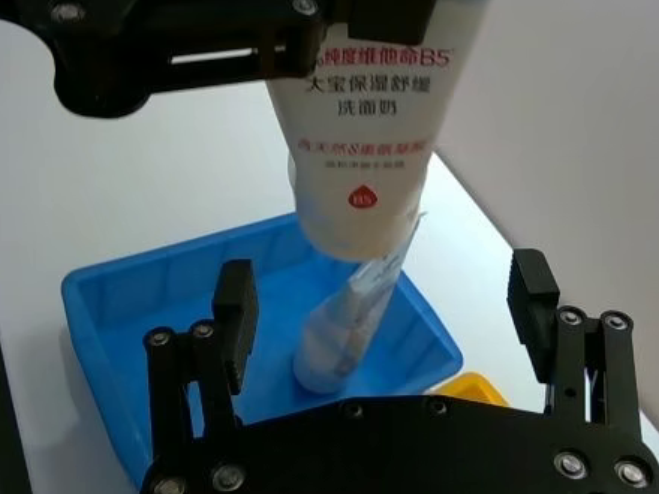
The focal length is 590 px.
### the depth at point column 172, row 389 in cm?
12.6 cm

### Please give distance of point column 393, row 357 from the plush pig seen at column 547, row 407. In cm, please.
I can't find the plush pig in this picture.

